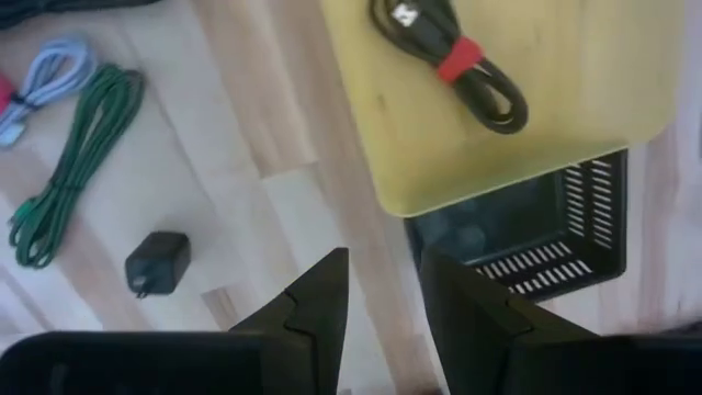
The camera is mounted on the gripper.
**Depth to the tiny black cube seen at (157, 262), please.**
0.243 meters

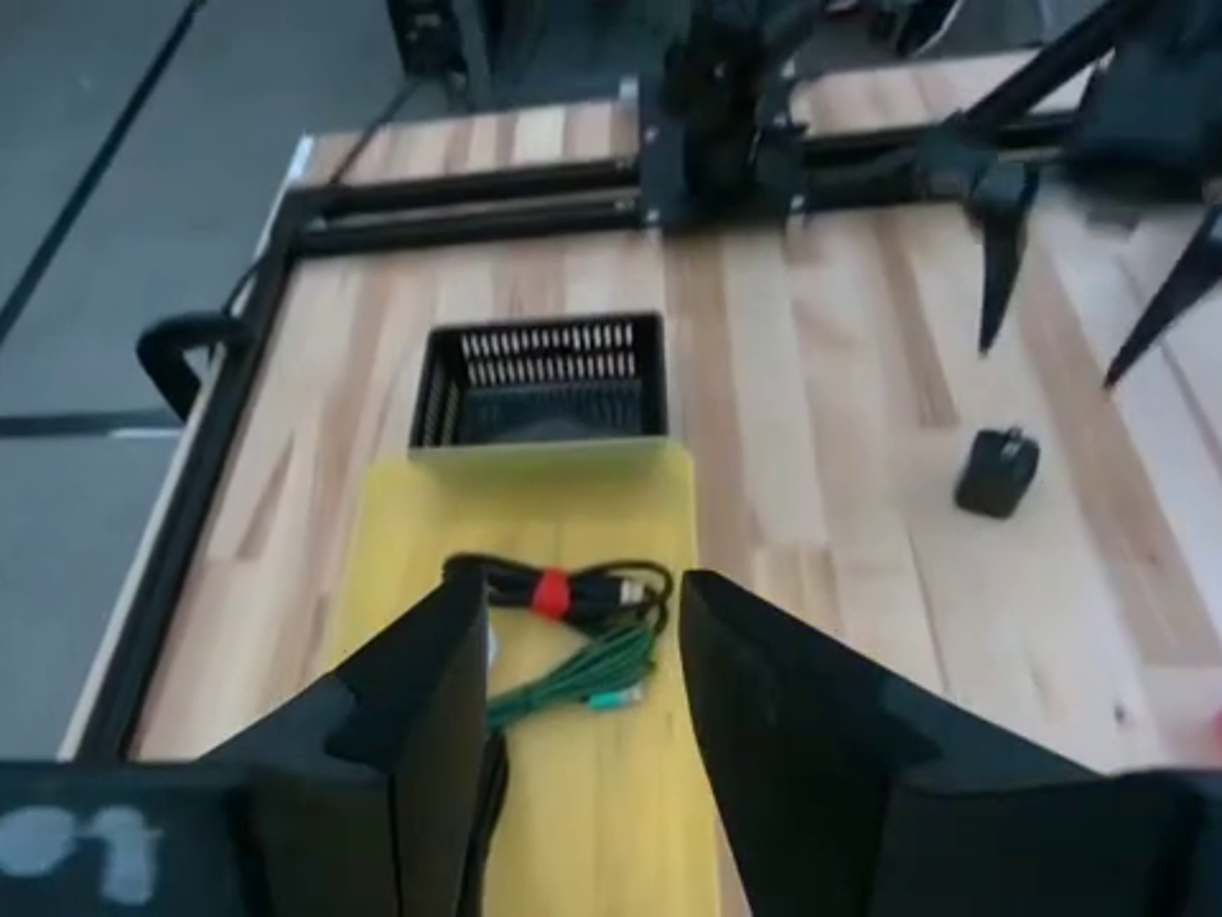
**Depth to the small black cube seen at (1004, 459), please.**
0.437 meters

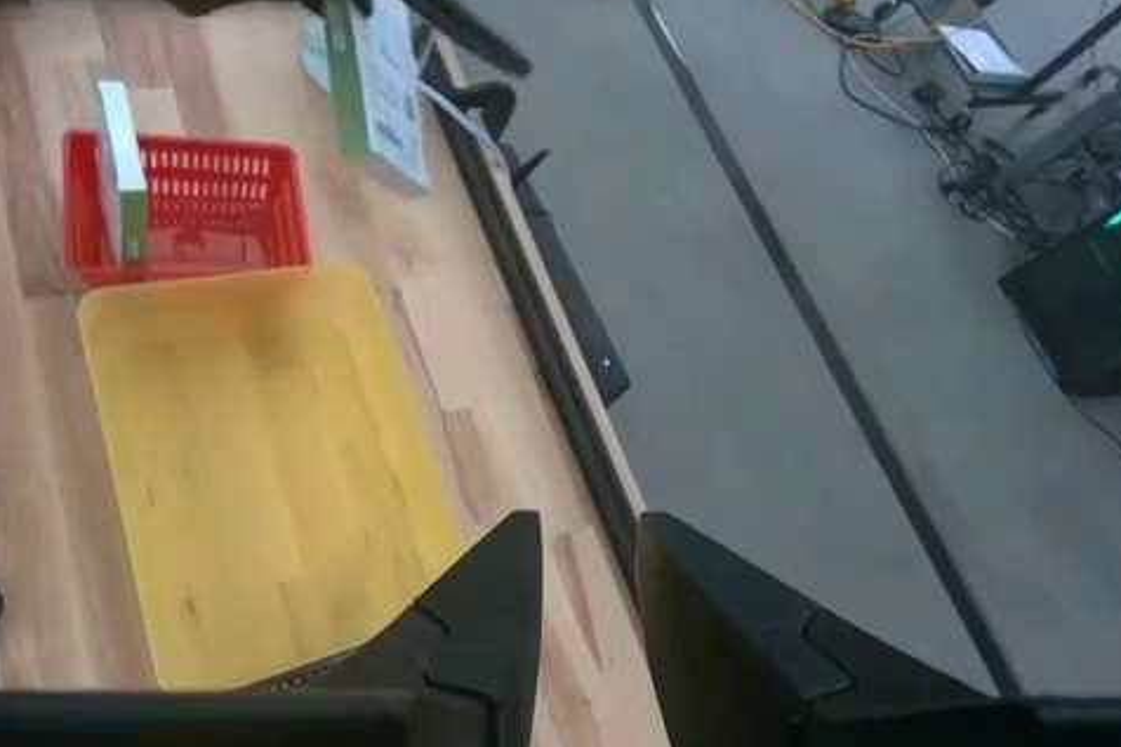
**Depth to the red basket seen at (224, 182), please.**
0.576 meters

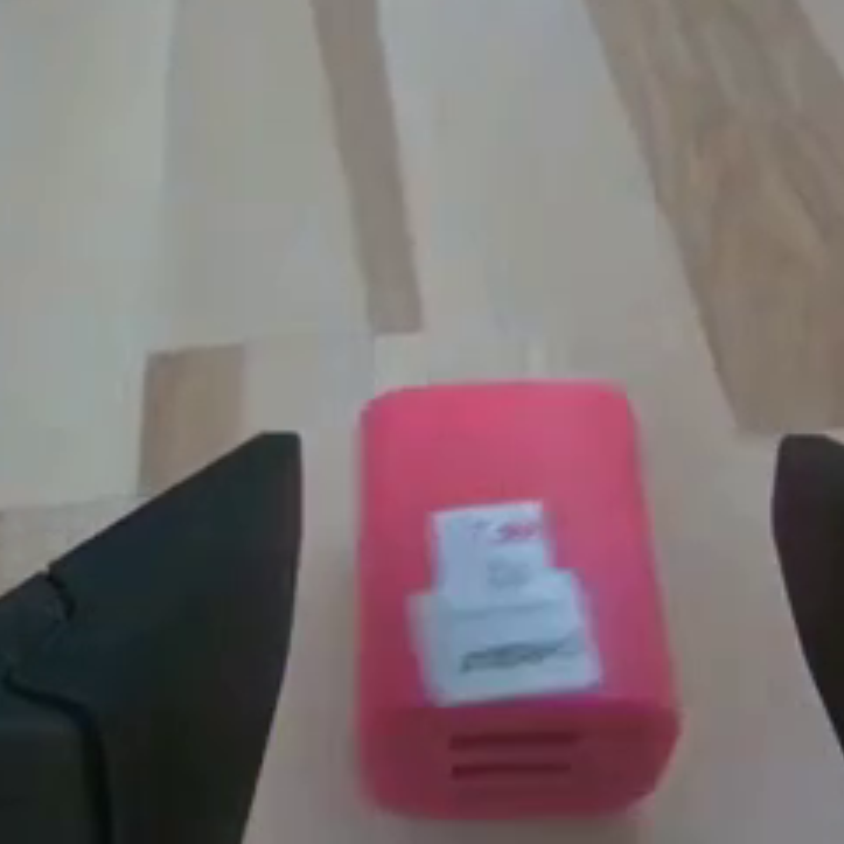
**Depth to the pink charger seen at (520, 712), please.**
0.108 meters

